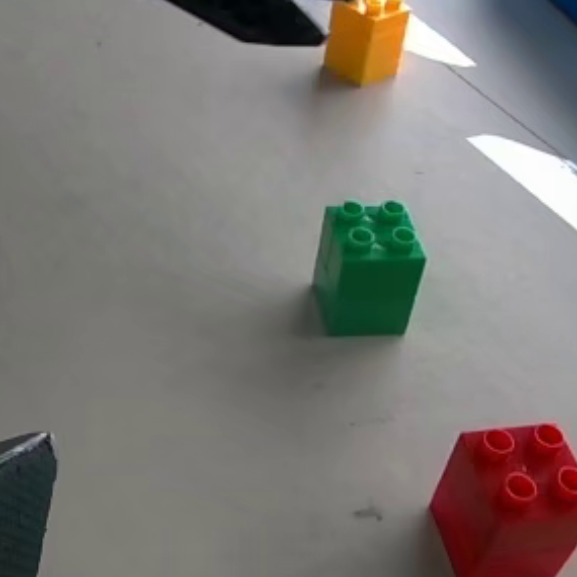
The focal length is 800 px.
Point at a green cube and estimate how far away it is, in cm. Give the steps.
Pixel: (371, 256)
Edge pixels: (369, 207), (369, 335)
Apparent span = 335 − 207 = 128 px
Real span ≈ 4.6 cm
Depth = focal length × real span / apparent span = 800 × 4.6 / 128 = 28.7 cm
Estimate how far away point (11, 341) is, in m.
0.278
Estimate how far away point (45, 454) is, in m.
0.098
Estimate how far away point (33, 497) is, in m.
0.094
